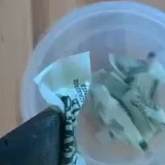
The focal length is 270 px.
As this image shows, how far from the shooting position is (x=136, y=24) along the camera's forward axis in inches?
6.73

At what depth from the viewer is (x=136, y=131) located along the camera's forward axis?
19.0 centimetres

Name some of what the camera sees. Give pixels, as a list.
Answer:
- clear plastic cup (116, 95)

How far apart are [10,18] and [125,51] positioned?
0.394 feet

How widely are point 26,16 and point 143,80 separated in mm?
132

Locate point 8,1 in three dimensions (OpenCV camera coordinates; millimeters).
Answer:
(-73, -81, 268)

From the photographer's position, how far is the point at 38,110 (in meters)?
0.162

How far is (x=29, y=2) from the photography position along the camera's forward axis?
10.37 inches

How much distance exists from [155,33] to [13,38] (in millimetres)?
148

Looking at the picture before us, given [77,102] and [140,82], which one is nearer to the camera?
[77,102]

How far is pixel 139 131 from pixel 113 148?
0.133 ft

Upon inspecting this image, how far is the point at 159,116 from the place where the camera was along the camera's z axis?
200 millimetres

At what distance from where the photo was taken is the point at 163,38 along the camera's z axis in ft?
0.536

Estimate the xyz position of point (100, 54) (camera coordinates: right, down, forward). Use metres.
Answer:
(0.016, -0.024, 0.226)

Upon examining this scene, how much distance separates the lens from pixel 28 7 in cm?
26.3

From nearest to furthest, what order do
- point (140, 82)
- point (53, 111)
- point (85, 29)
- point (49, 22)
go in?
point (53, 111), point (85, 29), point (140, 82), point (49, 22)

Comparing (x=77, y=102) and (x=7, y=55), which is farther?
(x=7, y=55)

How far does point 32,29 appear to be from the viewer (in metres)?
0.259
